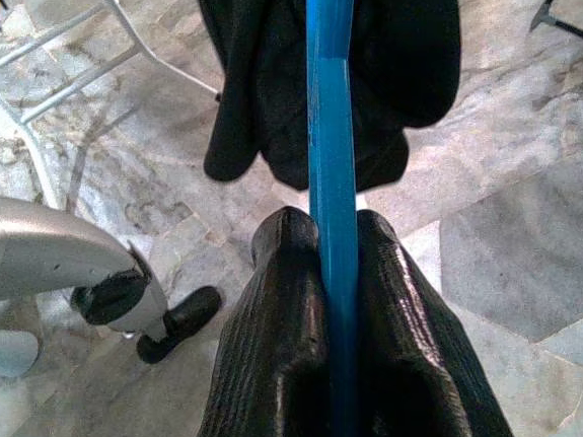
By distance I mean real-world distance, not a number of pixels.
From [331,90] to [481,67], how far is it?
1094 millimetres

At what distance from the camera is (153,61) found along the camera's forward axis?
1.033m

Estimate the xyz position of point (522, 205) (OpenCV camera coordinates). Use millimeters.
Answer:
(485, -28, 847)

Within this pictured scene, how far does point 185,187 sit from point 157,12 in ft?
2.037

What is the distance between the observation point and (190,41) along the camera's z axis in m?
1.142

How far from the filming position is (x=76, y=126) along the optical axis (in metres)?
1.061

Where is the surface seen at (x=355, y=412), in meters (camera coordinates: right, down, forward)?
(0.010, 0.030, 0.065)

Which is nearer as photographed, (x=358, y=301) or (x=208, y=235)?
(x=358, y=301)

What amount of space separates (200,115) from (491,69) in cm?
74.3

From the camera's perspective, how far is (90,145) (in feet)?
3.376

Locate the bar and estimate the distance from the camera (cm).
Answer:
[333,124], 9.0 cm

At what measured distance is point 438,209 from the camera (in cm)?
85.6

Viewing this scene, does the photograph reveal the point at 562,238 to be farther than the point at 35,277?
Yes

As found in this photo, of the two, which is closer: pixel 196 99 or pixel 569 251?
pixel 569 251

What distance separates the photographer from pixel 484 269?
794 millimetres

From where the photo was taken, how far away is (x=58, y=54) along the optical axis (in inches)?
46.09

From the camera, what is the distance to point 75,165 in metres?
1.006

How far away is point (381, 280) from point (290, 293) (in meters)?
0.015
